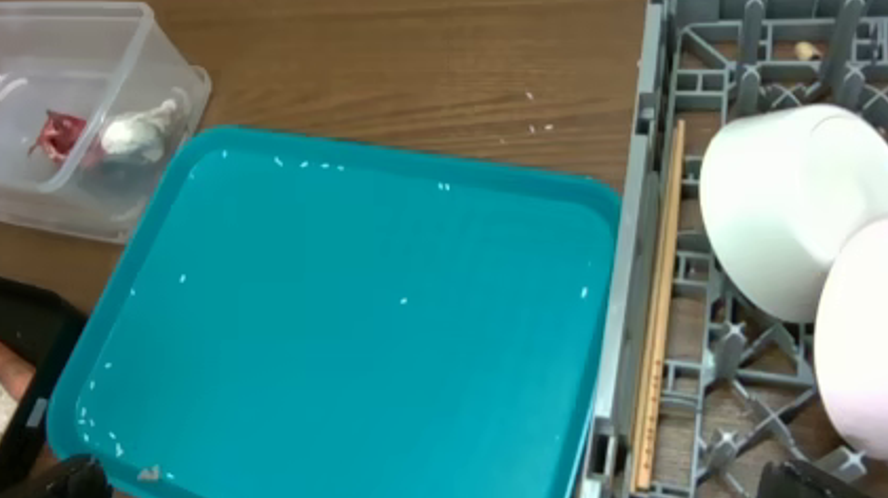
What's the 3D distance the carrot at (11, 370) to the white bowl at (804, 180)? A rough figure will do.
It comes to 61 cm.
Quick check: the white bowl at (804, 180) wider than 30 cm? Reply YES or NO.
NO.
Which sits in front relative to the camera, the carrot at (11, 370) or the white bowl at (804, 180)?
the white bowl
